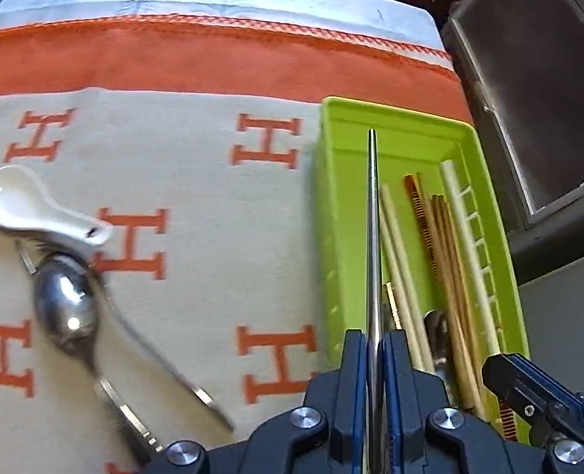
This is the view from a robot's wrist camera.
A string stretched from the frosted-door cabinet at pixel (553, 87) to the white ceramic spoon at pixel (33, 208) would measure 0.736 m.
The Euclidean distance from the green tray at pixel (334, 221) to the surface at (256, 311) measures 0.070 m.
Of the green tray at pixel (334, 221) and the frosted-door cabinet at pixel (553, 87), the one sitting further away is the frosted-door cabinet.
